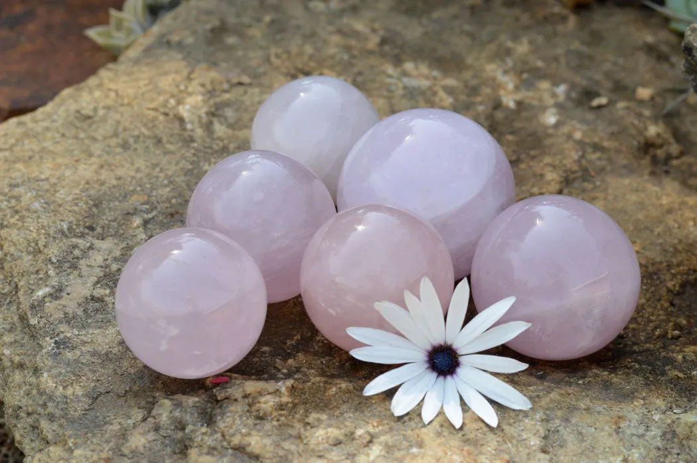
Less than 700 mm from the camera: is that where the white daisy flower is? Answer in JSON. Answer: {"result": true}
Less than 700 mm from the camera: is that where the daisy petal at (x=493, y=337) is? Answer in JSON. Answer: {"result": true}
Less than 600 mm from the camera: is that where the rose quartz sphere at (x=431, y=176) is? Answer in JSON. Answer: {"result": true}
Less than 900 mm from the camera: is that where the spot at pixel (x=426, y=142) is? Answer in JSON. Answer: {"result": true}
Less than 210 mm from the camera: is that where the spot at pixel (x=201, y=337) is? Answer in JSON. Answer: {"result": false}
Less than 300 mm from the camera: is that where the spot at pixel (x=154, y=132) is? Answer in JSON. Answer: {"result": false}
